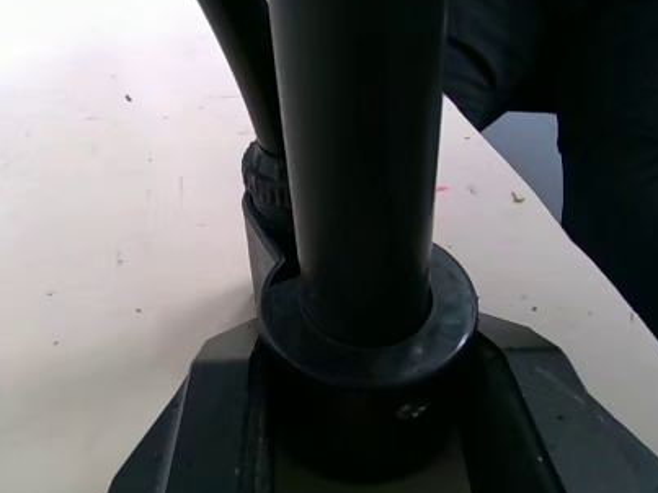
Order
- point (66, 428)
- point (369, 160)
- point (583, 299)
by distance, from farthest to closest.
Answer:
point (583, 299)
point (66, 428)
point (369, 160)

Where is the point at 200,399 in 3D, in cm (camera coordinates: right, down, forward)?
(-1.4, 1.7, 6.9)

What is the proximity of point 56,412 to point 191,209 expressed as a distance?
0.050m

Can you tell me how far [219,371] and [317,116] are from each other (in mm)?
31

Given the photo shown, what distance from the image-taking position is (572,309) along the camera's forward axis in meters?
0.119

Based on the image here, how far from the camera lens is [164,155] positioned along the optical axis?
0.476 ft

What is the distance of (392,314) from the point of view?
0.075 meters

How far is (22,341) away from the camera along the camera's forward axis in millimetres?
107

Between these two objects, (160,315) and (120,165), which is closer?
(160,315)

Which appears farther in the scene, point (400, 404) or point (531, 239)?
point (531, 239)

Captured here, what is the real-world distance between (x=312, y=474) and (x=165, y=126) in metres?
0.094

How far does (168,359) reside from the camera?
105 millimetres

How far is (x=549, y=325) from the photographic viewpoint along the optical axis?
0.116m

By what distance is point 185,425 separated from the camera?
0.066 metres

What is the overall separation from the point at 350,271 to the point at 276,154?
0.91 inches

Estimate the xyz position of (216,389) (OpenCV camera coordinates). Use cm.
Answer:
(-1.2, 1.6, 7.0)

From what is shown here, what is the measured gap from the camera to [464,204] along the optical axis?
139 millimetres

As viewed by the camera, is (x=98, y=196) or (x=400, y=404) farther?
(x=98, y=196)

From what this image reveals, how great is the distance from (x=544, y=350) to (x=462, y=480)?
0.090ft

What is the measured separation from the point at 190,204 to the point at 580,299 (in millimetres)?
79

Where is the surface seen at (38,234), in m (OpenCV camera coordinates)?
(-0.058, -0.002, 0.126)

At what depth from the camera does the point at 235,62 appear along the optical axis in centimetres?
7.7

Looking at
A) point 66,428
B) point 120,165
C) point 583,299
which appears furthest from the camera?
point 120,165
